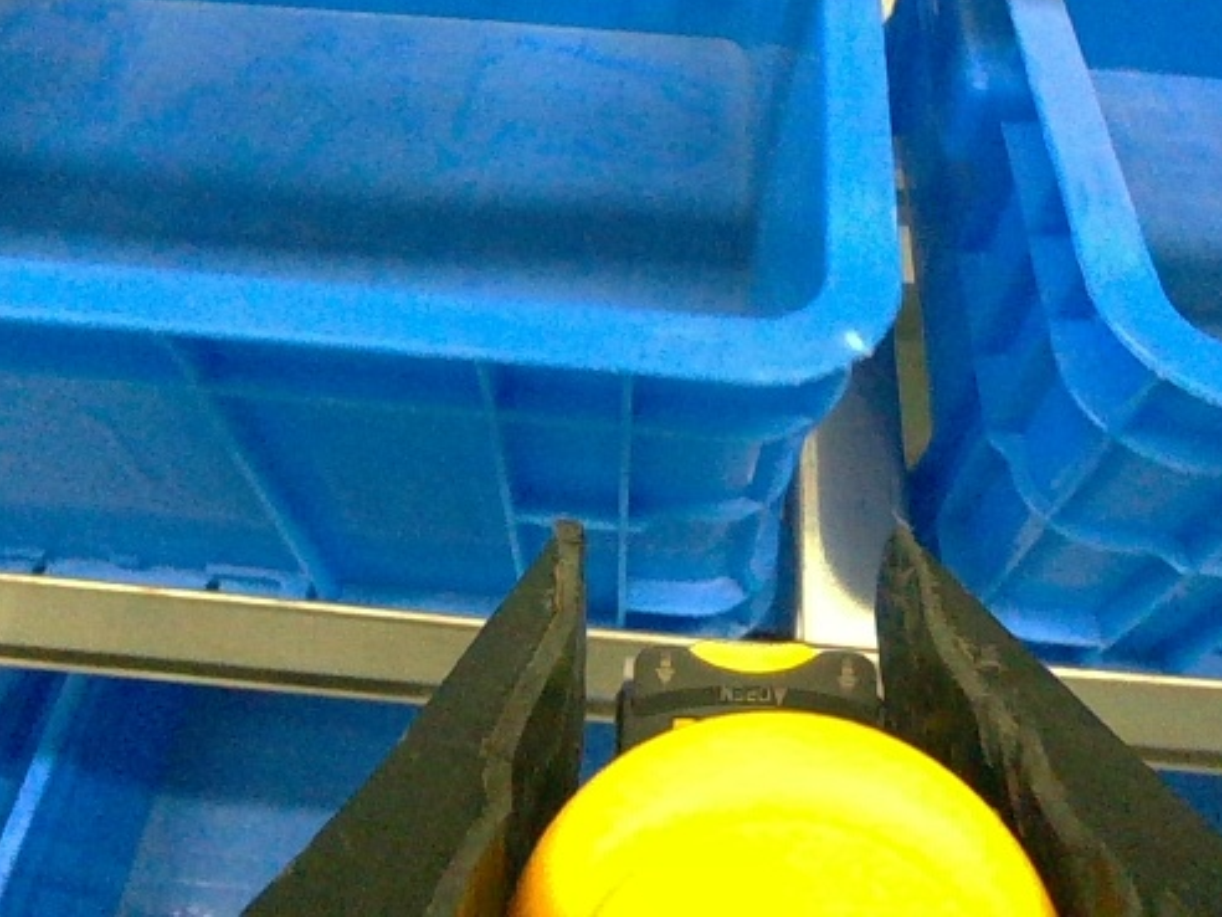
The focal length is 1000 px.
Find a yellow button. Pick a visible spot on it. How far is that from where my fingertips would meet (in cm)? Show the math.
Where the fingertips would meet: at (733, 563), depth ≈ 10.1 cm
Yellow button: at (773, 828), depth ≈ 6.6 cm
Forward = object depth - fingertip depth = 6.6 - 10.1 = -3.5 cm
Right of the fingertips ≈ 0.0 cm
Down from the fingertips ≈ 1.0 cm
Straight-line distance = √(forward² + right² + down²) = √((-3.5)² + 0.0² + 1.0²) = 3.6 cm
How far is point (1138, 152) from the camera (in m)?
0.477
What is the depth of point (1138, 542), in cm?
23.6
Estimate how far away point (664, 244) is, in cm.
43.0
